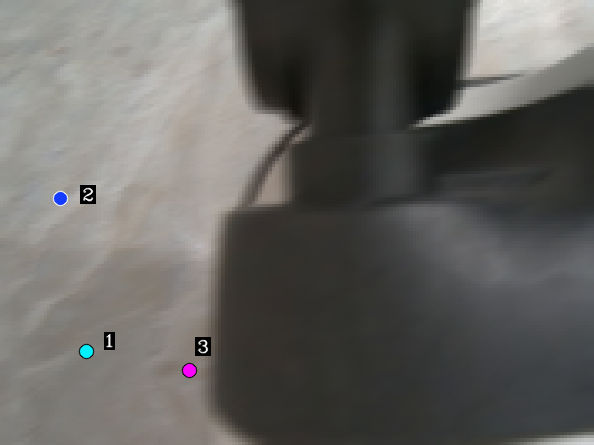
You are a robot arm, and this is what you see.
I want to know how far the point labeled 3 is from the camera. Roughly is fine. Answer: 0.26 m.
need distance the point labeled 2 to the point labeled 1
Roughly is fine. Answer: 0.08 m.
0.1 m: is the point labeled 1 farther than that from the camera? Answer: Yes.
